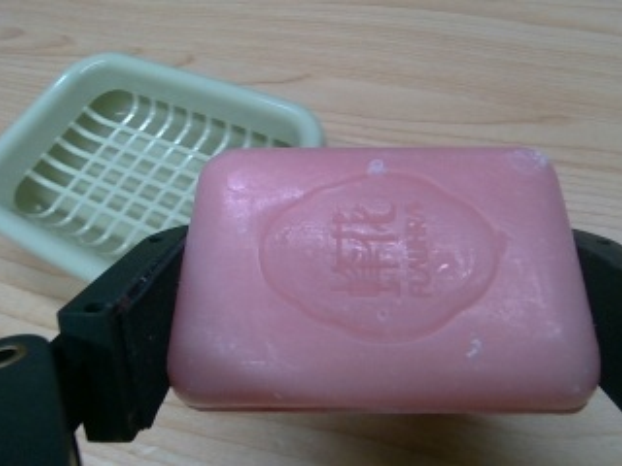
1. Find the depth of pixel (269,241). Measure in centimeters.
About 8cm.
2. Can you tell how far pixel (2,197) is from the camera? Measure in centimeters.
About 16cm.
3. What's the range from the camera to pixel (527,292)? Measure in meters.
About 0.07m.
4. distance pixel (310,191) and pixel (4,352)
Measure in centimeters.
About 5cm.
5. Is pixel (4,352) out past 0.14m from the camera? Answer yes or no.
No.
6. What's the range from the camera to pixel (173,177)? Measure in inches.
About 7in.
